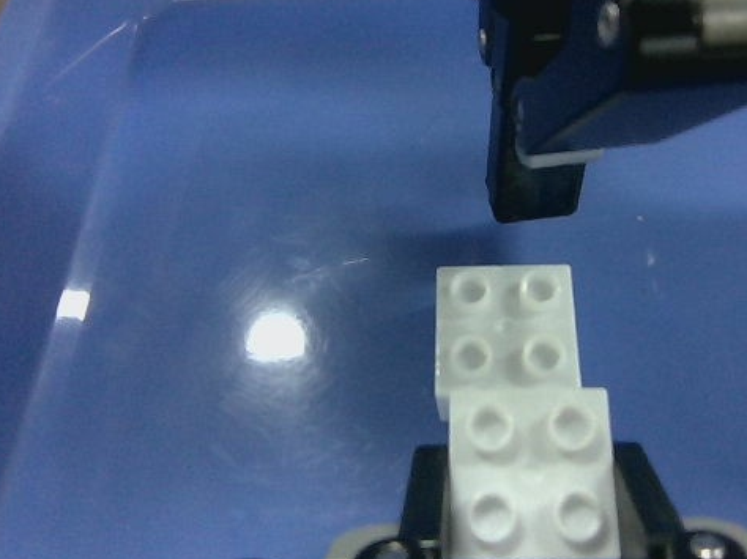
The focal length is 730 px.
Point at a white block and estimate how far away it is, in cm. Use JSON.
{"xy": [531, 479], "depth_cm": 14.4}
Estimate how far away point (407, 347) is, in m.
0.183
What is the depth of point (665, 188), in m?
0.205
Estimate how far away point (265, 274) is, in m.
0.195
